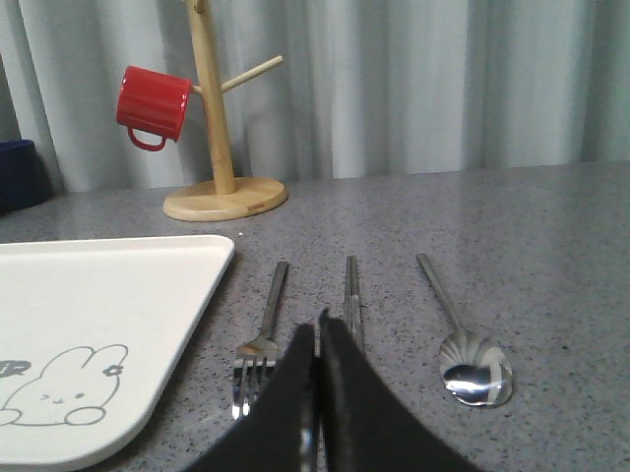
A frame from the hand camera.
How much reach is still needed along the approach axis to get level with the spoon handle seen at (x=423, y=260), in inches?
11 inches.
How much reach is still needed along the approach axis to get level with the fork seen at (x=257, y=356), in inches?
5 inches.
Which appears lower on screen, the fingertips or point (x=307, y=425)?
Point (x=307, y=425).
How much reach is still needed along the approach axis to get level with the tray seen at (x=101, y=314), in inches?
8 inches.
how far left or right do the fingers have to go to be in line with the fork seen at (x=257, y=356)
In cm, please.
Left by 3 centimeters.
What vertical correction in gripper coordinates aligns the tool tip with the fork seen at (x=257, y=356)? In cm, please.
Down by 9 centimeters.
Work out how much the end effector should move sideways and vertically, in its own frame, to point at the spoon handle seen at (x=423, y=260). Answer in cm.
Right by 9 centimeters, down by 10 centimeters.
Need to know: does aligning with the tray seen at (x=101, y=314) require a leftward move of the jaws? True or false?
True.
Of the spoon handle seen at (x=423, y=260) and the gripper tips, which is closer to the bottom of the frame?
The gripper tips.
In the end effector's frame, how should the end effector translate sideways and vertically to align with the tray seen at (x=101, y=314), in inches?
Left by 6 inches, down by 4 inches.
